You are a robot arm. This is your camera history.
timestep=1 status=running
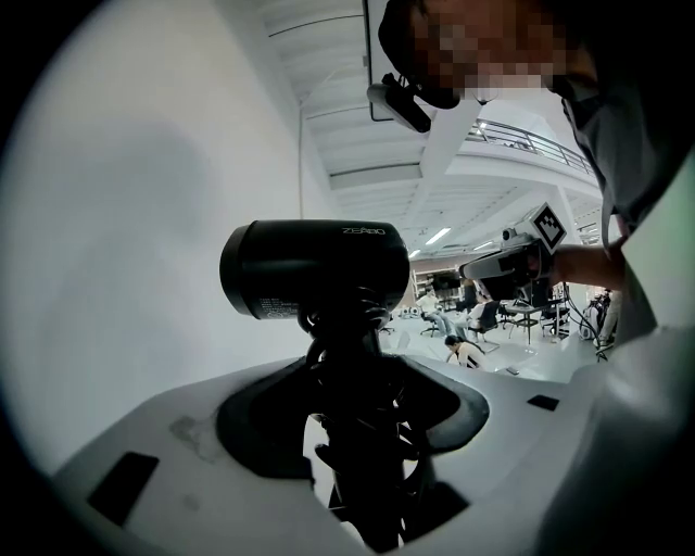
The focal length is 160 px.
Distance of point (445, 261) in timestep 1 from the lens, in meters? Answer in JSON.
{"answer_m": 5.64}

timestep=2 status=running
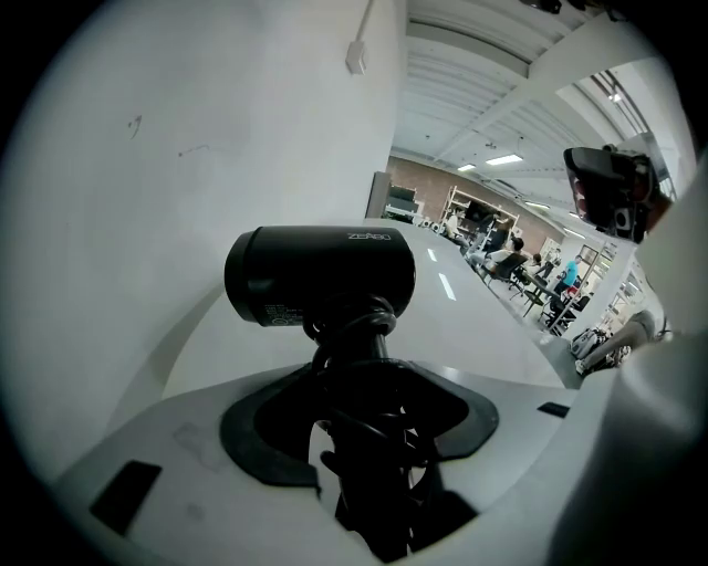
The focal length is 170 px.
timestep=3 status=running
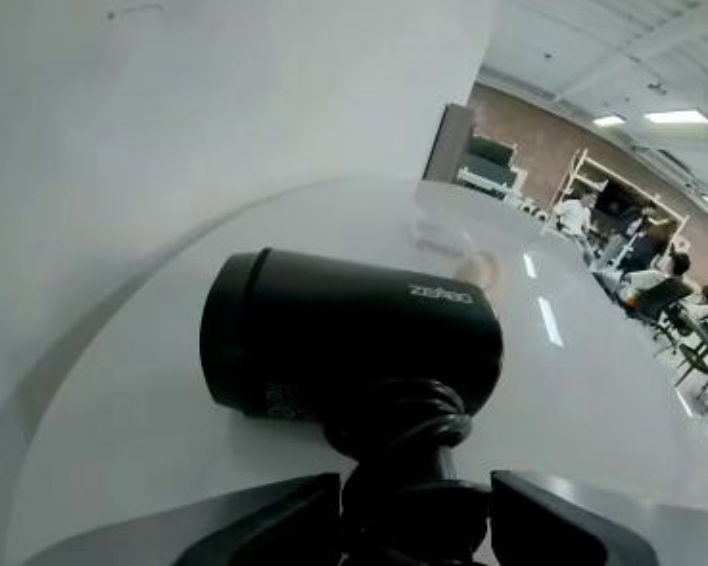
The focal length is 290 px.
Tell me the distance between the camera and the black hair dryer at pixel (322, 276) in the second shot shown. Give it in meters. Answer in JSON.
{"answer_m": 0.10}

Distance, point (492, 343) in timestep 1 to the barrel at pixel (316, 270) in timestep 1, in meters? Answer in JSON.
{"answer_m": 3.89}

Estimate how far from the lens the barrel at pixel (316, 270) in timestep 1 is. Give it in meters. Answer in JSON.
{"answer_m": 0.10}

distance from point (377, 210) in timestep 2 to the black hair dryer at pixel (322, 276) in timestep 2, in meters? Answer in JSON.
{"answer_m": 1.44}

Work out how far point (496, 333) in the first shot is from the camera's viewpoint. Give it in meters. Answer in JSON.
{"answer_m": 2.73}

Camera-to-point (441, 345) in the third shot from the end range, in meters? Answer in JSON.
{"answer_m": 2.94}

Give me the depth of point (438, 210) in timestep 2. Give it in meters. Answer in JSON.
{"answer_m": 4.86}

